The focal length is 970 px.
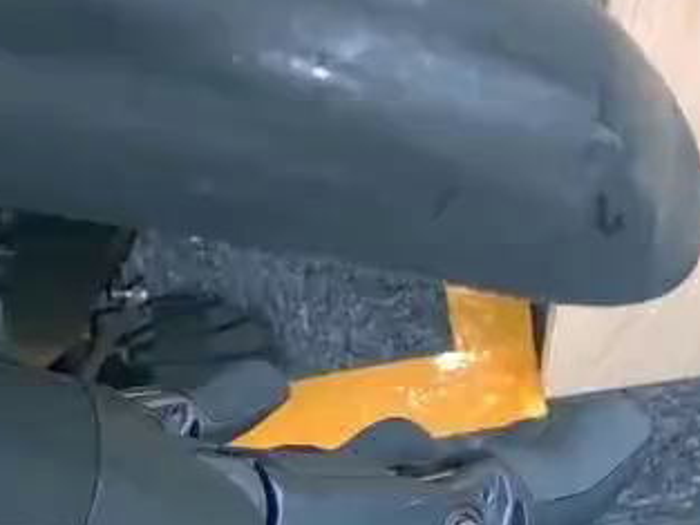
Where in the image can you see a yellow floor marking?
(385,398)

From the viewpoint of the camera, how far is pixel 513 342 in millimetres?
725

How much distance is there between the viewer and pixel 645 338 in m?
0.596

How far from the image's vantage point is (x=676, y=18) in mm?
287

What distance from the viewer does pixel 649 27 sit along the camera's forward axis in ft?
0.950

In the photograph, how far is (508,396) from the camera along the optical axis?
0.709 m

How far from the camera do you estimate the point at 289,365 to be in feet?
2.415
